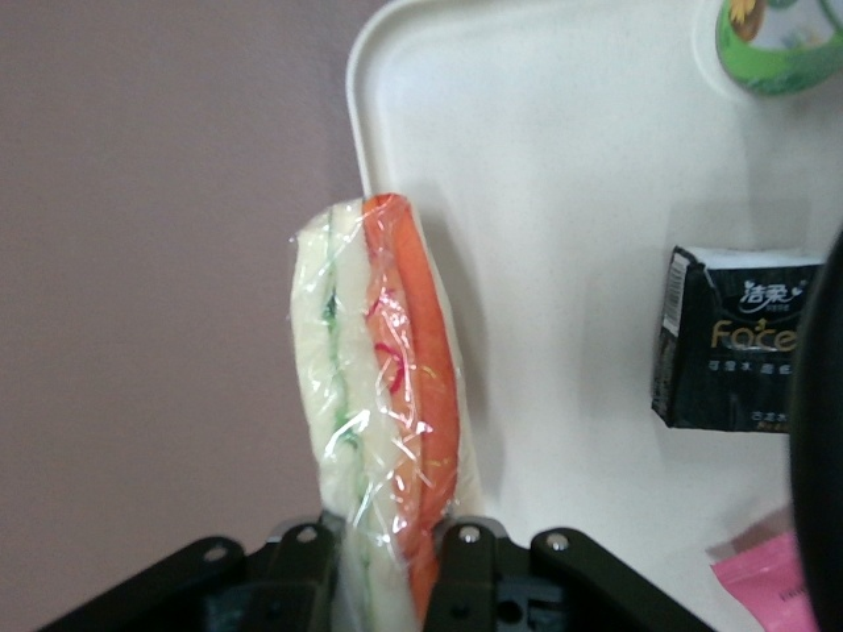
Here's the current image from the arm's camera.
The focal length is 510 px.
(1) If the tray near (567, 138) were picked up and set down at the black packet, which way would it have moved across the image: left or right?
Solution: right
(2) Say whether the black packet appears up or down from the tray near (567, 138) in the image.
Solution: down
